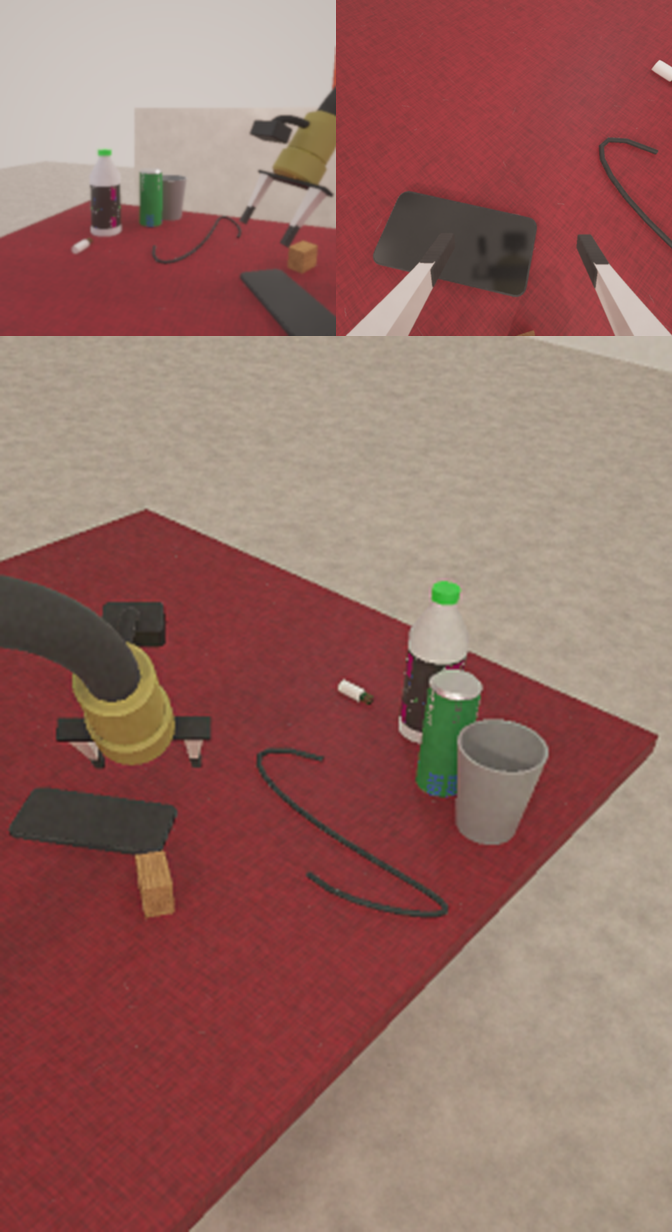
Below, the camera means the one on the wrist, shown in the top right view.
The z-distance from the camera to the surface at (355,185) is 23.6 cm.
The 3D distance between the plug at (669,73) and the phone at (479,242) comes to 34.6 cm.
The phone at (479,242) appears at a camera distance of 19.8 cm.
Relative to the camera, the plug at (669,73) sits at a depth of 25.7 cm.
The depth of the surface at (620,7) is 32.8 cm.
